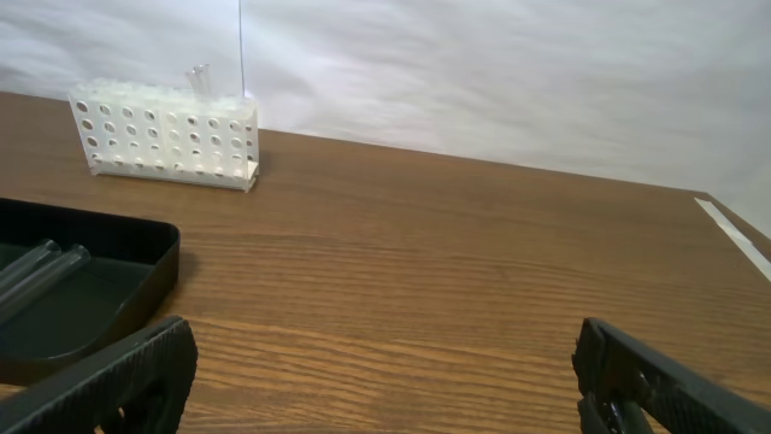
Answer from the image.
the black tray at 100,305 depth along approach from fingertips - 13 cm
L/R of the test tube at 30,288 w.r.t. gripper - Left
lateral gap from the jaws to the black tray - 22 cm to the left
